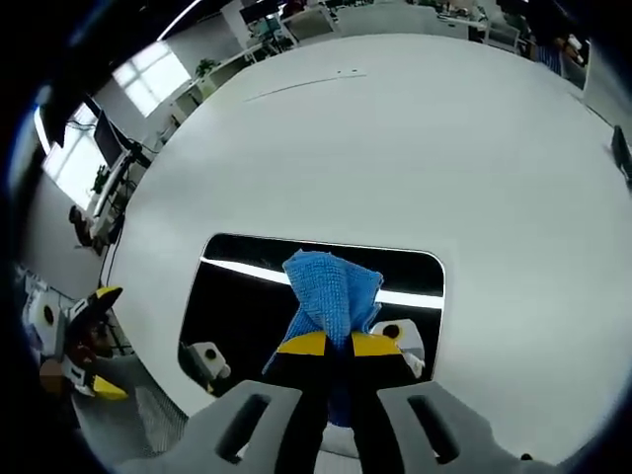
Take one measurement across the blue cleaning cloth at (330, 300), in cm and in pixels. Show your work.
Real size ≈ 4.2 cm
Endpoints: (327, 336), (334, 257)
Apparent size = sqrt((334 - 327)^2 + (336 - 257)^2) = 79 px
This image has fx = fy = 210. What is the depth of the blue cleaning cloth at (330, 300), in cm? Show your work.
Distance from the camera = focal length * real size / apparent size = 210 * 4.2 / 79 = 11.2 cm
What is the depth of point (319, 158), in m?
0.22
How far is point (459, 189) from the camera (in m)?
0.16
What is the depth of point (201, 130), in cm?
41.9
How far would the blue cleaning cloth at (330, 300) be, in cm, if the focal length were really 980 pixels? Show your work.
Distance from the camera = focal length * real size / apparent size = 980 * 4.2 / 79 = 52.1 cm
